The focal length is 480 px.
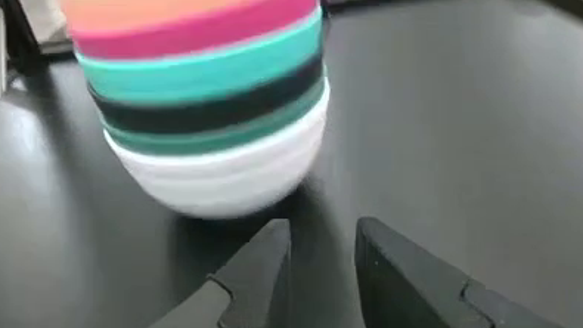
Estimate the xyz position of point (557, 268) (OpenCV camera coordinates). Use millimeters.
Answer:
(143, 56, 261)

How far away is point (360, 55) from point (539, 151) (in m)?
0.251

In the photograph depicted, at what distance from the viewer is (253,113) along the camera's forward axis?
0.254 m

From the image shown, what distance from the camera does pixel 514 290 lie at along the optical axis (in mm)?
253

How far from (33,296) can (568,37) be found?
543mm

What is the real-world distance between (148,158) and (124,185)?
145 millimetres

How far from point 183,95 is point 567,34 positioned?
45.1 cm

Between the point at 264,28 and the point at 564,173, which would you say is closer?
the point at 264,28

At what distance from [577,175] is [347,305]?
0.605ft

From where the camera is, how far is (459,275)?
7.6cm

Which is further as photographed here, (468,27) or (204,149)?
(468,27)

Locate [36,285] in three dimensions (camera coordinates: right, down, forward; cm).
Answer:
(-16.8, 8.0, 30.6)

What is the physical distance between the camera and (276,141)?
0.879 feet

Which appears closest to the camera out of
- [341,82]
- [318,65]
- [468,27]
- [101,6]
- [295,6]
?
[101,6]

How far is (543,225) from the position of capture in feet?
0.948

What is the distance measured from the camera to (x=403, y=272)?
77mm

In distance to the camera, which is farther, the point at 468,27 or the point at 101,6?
the point at 468,27

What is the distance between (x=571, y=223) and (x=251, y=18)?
22.1 centimetres

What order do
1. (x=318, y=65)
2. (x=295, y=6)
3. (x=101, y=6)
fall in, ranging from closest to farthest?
(x=101, y=6) → (x=295, y=6) → (x=318, y=65)

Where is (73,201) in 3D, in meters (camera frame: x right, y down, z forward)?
(-0.179, 0.031, 0.382)

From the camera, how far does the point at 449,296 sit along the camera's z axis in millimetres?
69

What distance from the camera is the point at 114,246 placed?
0.328 m

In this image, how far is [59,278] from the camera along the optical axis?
30.8cm
